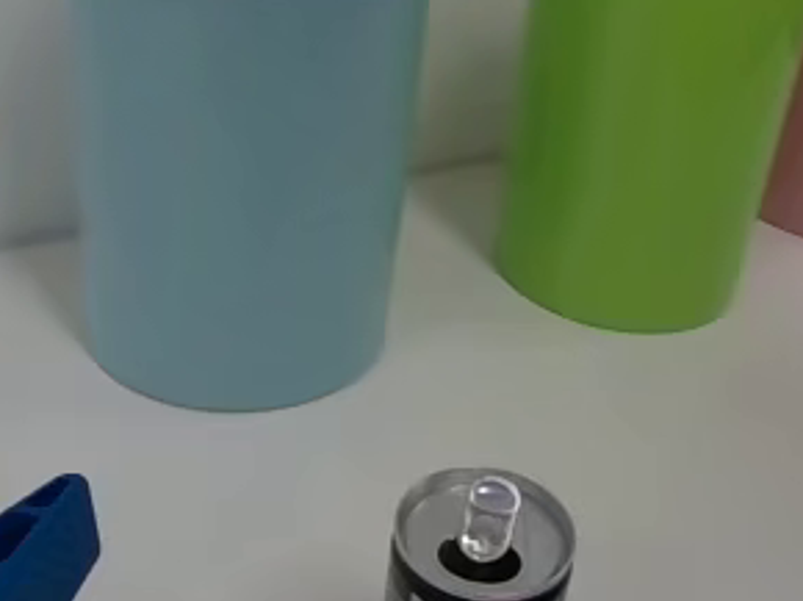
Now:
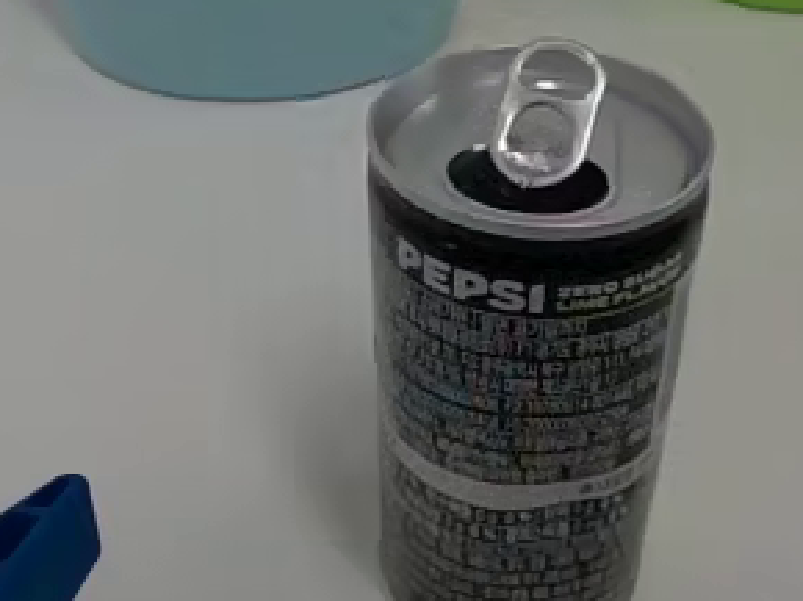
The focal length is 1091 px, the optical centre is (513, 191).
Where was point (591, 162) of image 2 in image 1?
[512, 548]
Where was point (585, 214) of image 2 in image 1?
[510, 584]
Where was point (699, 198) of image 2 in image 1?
[568, 572]
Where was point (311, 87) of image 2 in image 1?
[284, 400]
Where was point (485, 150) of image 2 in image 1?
[455, 540]
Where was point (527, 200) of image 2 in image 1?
[479, 571]
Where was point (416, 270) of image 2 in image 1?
out of view
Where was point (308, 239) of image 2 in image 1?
[294, 531]
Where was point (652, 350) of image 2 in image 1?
out of view
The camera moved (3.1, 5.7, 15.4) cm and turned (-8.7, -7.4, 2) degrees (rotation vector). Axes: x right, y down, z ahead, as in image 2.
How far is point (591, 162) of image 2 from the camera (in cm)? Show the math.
Match in image 1: (512, 548)
Lens distortion: small
Without the rotation = (512, 548) rotated by (8.7, 7.4, -2) degrees = (661, 372)
Disparity in y = 372 - 162 = 210 px
Pixels from centre = 372 - 191 = 181 px
Depth = (focal length * move down - pixels from centre * move ahead) / disparity = (1091 * 5.7 - 181 * 15.4) / 210 = (6218.7 - 2787.4) / 210 = 3431.3 / 210 = 16.3 cm
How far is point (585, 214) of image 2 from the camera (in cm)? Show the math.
Match in image 1: (510, 584)
Lens distortion: small
Without the rotation = (510, 584) rotated by (8.7, 7.4, -2) degrees = (660, 405)
Disparity in y = 405 - 214 = 191 px
Pixels from centre = 405 - 191 = 214 px
Depth = (focal length * move down - pixels from centre * move ahead) / disparity = (1091 * 5.7 - 214 * 15.4) / 191 = (6218.7 - 3295.6) / 191 = 2923.1 / 191 = 15.3 cm
